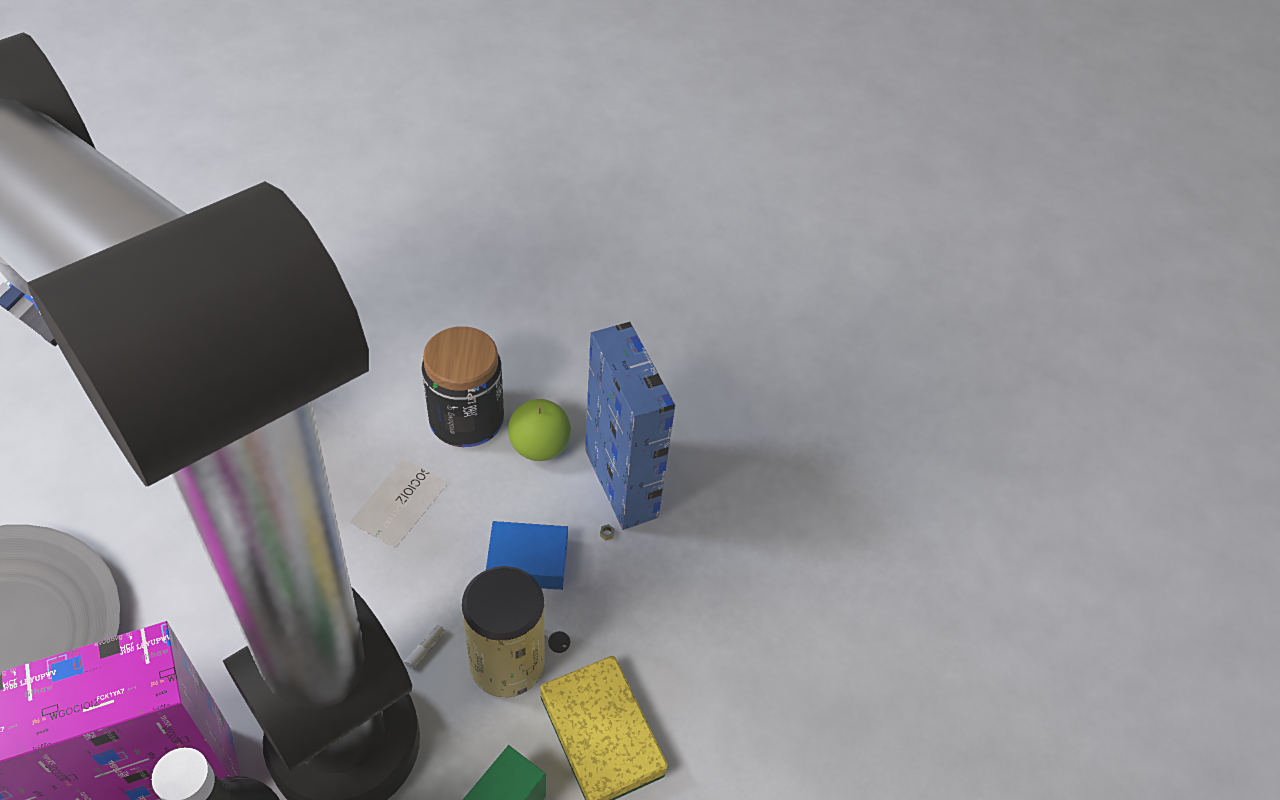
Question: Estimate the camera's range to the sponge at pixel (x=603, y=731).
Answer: 955mm

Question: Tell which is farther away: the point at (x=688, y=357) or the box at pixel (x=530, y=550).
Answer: the point at (x=688, y=357)

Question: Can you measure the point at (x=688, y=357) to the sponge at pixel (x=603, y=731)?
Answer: 438mm

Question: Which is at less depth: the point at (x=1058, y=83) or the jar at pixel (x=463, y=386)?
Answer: the jar at pixel (x=463, y=386)

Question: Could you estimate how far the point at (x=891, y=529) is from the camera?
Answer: 1123mm

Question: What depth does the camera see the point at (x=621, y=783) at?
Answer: 930mm

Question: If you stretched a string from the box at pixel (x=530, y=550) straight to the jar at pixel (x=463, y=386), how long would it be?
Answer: 165mm

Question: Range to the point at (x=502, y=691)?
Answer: 980mm

